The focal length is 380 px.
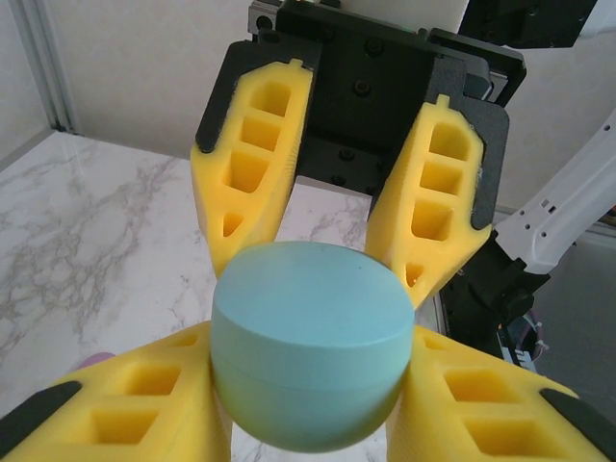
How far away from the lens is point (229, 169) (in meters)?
0.101

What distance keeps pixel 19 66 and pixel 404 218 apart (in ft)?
2.604

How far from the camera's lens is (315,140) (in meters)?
0.151

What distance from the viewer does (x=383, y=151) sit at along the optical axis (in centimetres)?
15.1

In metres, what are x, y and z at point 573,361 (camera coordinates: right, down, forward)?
(0.378, 0.186, 0.526)

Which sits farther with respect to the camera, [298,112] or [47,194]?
[47,194]

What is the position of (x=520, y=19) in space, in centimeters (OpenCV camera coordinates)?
(10.5, -10.3, 18.2)

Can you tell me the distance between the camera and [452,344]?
0.076 m

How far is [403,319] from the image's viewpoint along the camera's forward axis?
67mm

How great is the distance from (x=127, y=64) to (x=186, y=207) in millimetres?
297

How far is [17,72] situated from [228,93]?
29.43 inches

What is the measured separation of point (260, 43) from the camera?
110mm

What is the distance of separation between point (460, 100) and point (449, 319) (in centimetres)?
47.0

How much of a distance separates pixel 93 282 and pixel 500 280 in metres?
0.496

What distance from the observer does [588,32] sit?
206mm

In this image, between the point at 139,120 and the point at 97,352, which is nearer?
the point at 97,352

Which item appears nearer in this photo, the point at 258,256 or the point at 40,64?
the point at 258,256

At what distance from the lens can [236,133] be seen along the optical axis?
10.0 centimetres

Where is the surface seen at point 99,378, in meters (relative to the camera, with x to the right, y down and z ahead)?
(-0.033, 0.024, 0.060)

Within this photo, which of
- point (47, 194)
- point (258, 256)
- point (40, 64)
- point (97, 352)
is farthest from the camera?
point (40, 64)

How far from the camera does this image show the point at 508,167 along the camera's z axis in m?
0.703

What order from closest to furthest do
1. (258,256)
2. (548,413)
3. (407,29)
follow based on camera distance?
(548,413)
(258,256)
(407,29)
